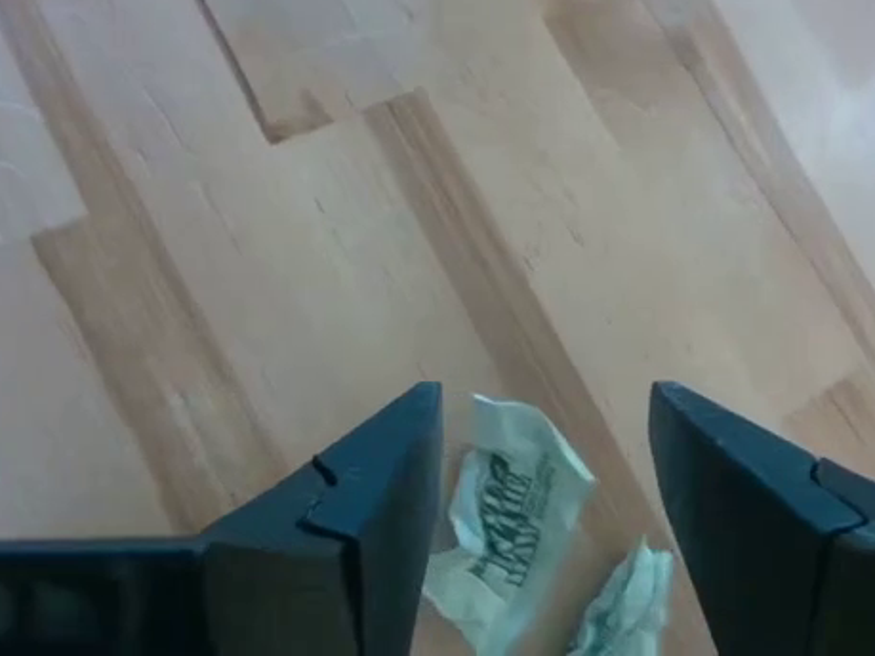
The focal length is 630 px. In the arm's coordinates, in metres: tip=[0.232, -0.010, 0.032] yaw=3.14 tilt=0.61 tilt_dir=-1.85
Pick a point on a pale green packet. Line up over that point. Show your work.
Pale green packet: pixel (525, 487)
Where the gripper would land: (513, 426)
Error right in the image ≈ 0.004 m
Error up in the image ≈ -0.014 m
Image right, in the arm's axes = (cos(yaw), sin(yaw)) = (cos(3.14), sin(3.14)) = (-1.000, 0.002)
Image up, in the arm's axes = (-sin(yaw), cos(yaw)) = (-0.002, -1.000)
Move = error right × image right + error up × image up = 0.004 × (-1.000, 0.002) + (-0.014) × (-0.002, -1.000) = (-0.004, 0.014) m
New position = tip + move = (0.232, -0.010) + (-0.004, 0.014) = (0.228, 0.004) m
Length of the move = √((-0.004)² + 0.014²) = 0.015 m
Lined up before moving (within 0.02 m)? 0.015 < 0.02, so yes
